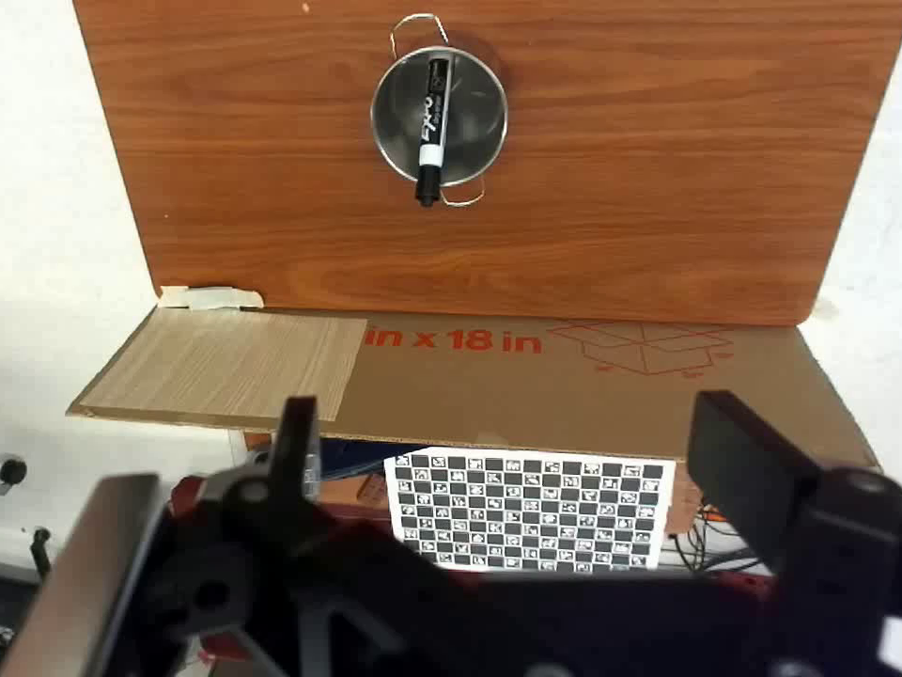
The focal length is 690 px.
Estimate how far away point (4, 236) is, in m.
1.69
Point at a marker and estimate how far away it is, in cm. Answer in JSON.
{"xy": [440, 62], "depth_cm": 47.6}
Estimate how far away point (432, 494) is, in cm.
71.8
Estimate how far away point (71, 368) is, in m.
1.91
